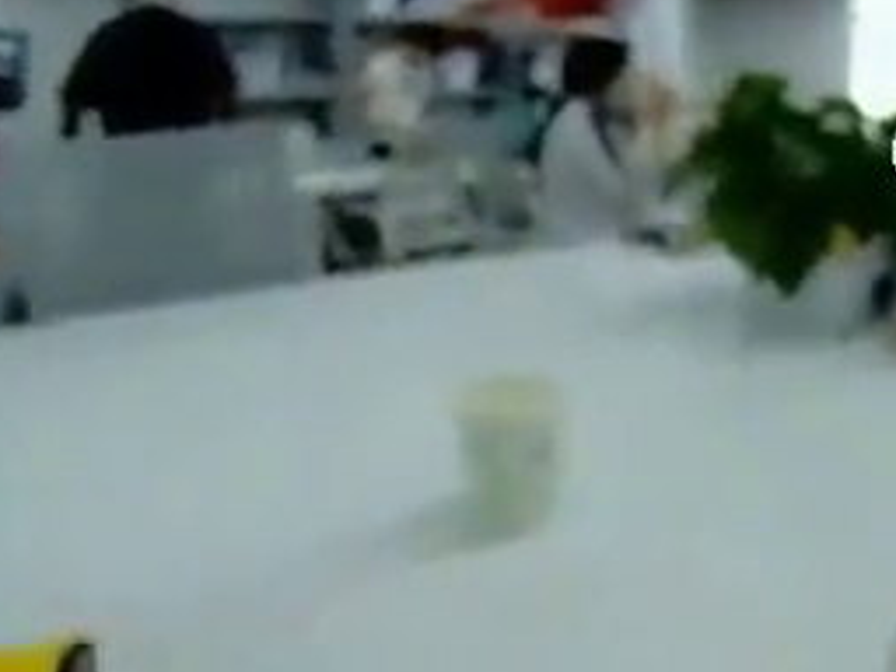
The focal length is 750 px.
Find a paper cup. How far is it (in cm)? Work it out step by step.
Position in the image: (505, 414)
Opposite edges: (460, 455), (561, 455)
Size in the image = 561 - 460 = 101 px
Physical size ≈ 5.9 cm
Depth = focal length · physical size / size in the image = 750 · 5.9 / 101 = 43.8 cm
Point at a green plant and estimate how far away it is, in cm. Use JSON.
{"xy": [799, 183], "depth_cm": 72.8}
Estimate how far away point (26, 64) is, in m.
2.442
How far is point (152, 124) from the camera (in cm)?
210.0
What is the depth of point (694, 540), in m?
0.430
